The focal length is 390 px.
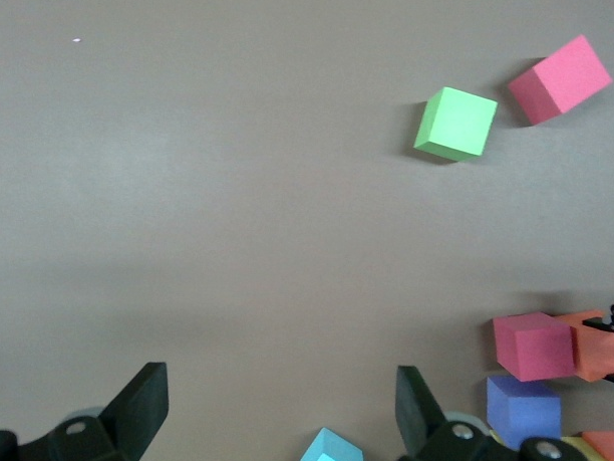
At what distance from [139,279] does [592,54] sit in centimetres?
58.7

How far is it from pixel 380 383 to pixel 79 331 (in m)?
0.41

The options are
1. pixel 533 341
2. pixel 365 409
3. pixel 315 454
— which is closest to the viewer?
pixel 533 341

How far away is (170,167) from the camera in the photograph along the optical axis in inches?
19.71

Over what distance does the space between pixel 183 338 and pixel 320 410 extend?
0.21 meters

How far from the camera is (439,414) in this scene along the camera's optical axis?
0.11 meters

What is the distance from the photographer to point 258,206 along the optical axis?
49.8 cm

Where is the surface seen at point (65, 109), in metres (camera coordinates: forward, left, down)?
(0.503, 0.313, -0.156)

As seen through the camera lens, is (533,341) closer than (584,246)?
Yes

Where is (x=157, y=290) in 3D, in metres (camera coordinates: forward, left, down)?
(0.512, 0.199, 0.080)

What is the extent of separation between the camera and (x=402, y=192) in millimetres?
488

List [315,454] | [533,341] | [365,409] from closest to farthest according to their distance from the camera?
[533,341], [315,454], [365,409]

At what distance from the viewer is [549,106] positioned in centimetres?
42.6

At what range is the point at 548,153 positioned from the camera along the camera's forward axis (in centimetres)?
47.6

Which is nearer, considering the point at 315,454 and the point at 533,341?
the point at 533,341

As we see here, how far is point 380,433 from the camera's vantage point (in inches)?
19.97

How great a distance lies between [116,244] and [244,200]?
0.18 metres

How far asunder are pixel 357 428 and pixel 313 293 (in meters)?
0.19

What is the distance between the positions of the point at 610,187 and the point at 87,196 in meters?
0.66

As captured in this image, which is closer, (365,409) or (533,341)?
(533,341)

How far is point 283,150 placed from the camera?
1.615 feet

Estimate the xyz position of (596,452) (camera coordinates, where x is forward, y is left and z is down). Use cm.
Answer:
(46.4, -35.2, 26.9)

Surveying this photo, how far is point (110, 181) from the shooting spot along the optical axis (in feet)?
1.66
